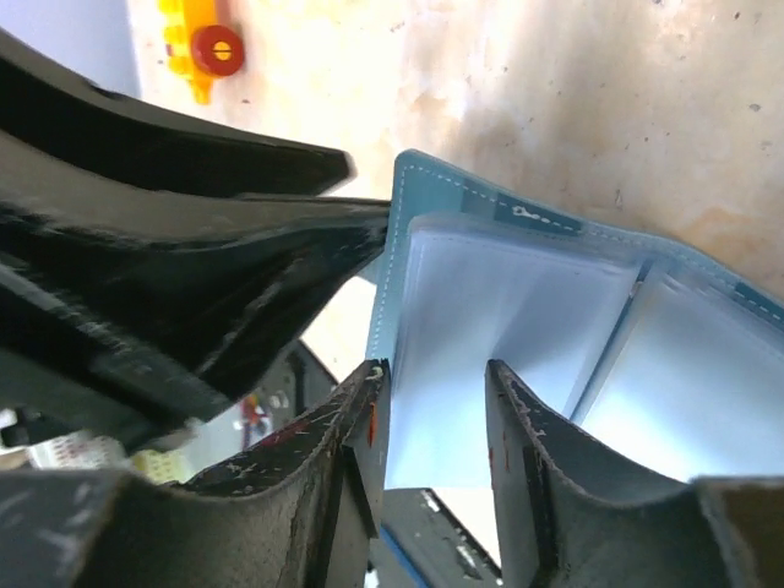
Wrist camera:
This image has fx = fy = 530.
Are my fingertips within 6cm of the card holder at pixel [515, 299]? yes
